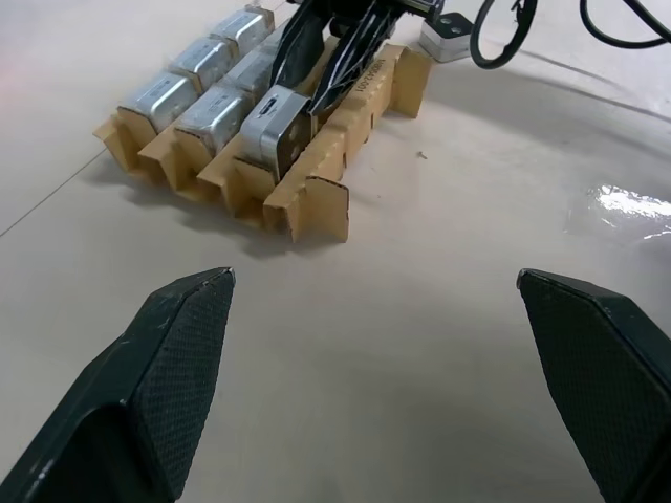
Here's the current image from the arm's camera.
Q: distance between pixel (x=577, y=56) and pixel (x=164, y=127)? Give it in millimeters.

367

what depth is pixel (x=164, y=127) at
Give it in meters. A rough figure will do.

0.27

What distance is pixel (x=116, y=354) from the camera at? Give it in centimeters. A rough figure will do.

6

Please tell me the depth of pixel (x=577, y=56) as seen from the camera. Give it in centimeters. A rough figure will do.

38

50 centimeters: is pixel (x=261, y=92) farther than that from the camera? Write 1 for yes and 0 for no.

0

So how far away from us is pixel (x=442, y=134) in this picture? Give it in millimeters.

310

